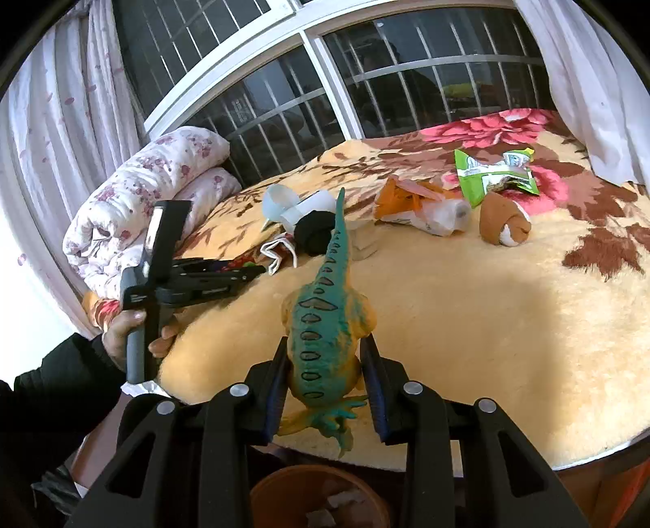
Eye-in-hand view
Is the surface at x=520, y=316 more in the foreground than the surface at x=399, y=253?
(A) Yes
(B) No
A

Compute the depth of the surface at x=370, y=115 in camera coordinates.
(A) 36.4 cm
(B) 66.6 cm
B

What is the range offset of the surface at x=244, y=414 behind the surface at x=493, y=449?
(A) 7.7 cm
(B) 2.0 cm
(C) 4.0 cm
B

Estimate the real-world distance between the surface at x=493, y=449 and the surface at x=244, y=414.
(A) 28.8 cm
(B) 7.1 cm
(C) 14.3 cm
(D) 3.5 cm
B

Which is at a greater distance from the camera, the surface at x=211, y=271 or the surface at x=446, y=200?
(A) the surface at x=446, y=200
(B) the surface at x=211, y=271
B

